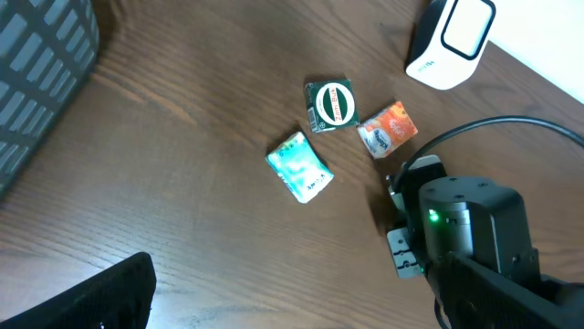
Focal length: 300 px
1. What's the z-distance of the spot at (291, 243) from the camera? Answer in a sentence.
The depth at the spot at (291, 243) is 38.3 centimetres.
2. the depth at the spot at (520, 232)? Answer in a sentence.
The camera is separated from the spot at (520, 232) by 20.9 centimetres.
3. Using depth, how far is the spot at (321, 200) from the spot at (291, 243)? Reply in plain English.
Straight-line distance, the spot at (321, 200) to the spot at (291, 243): 7.0 centimetres.
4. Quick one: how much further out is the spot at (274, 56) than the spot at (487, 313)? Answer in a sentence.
The spot at (274, 56) is more remote from the camera than the spot at (487, 313) by 32.4 centimetres.
